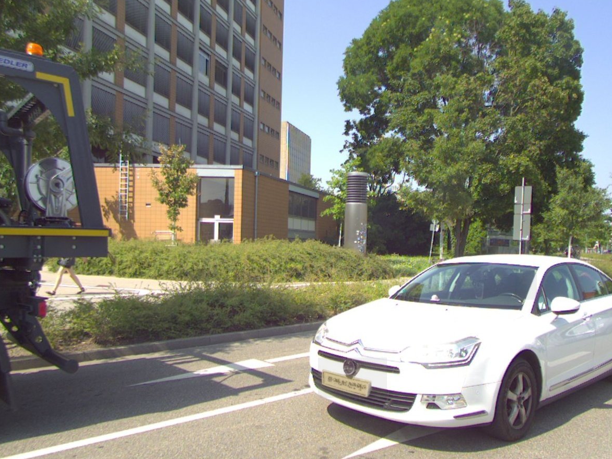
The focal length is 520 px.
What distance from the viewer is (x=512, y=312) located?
14.5 ft

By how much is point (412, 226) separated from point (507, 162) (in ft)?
51.1

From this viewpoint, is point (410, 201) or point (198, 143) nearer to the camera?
point (410, 201)

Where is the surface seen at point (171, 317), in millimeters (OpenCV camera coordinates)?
(-2265, 1418, 8555)

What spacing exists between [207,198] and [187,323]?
20.3 meters

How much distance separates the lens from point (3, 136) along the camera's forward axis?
6037mm

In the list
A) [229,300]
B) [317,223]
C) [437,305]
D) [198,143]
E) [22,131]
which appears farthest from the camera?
[198,143]

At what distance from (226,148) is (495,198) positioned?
91.0 feet

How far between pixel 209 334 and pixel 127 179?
21089 millimetres

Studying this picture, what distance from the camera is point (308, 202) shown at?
36277mm

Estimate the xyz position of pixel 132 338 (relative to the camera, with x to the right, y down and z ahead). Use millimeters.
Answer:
(-2651, 1605, 7747)

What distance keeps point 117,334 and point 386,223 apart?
40825 millimetres

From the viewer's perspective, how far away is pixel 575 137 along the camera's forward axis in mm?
33203

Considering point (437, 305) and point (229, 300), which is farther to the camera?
point (229, 300)

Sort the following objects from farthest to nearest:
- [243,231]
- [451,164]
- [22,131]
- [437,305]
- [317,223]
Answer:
[317,223], [243,231], [451,164], [22,131], [437,305]

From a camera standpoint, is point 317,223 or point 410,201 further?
point 317,223

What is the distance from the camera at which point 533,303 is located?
4.66 meters

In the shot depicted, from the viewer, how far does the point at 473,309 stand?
450cm

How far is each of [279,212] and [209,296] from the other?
21627 millimetres

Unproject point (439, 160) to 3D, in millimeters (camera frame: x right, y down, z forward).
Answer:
(3686, -1840, 14627)

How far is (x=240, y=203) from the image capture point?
86.3 feet

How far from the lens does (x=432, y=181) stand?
14.7m

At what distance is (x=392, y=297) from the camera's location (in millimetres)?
5282
